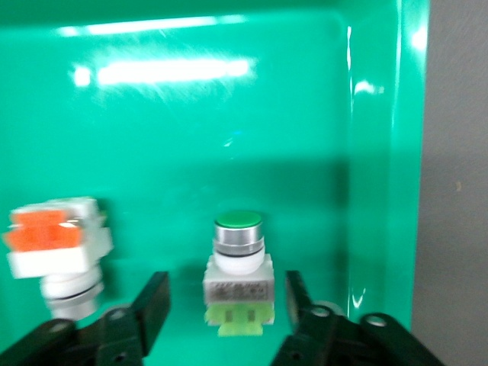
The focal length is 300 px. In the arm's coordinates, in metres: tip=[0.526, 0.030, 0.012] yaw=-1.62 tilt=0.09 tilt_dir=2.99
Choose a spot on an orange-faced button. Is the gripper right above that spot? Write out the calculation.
Orange-faced button: at (57, 252)
Spot straight below the gripper: (227, 297)
Gap right in the image ≈ -0.085 m
Gap up in the image ≈ 0.032 m
Image right, in the arm's axes = (cos(yaw), sin(yaw)) = (cos(-1.62), sin(-1.62)) = (-0.049, -0.999)
Image up, in the arm's axes = (-sin(yaw), cos(yaw)) = (0.999, -0.049)
Move = gap right × image right + gap up × image up = -0.085 × (-0.049, -0.999) + 0.032 × (0.999, -0.049) = (0.036, 0.083) m
Goal = tip + move = (0.526, 0.030) + (0.036, 0.083) = (0.562, 0.113) m
Length of the move = √(0.036² + 0.083²) = 0.090 m
Lined up (within 0.02 m)? 0.090 ≥ 0.02, so no
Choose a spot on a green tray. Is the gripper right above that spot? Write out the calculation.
Green tray: at (191, 137)
Spot straight below the gripper: (227, 297)
Gap right in the image ≈ -0.018 m
Gap up in the image ≈ 0.088 m
Image right, in the arm's axes = (cos(yaw), sin(yaw)) = (cos(-1.62), sin(-1.62)) = (-0.049, -0.999)
Image up, in the arm's axes = (-sin(yaw), cos(yaw)) = (0.999, -0.049)
Move = gap right × image right + gap up × image up = -0.018 × (-0.049, -0.999) + 0.088 × (0.999, -0.049) = (0.089, 0.014) m
Goal = tip + move = (0.526, 0.030) + (0.089, 0.014) = (0.615, 0.044) m
Length of the move = √(0.089² + 0.014²) = 0.090 m
Lined up (within 0.02 m)? 0.090 ≥ 0.02, so no
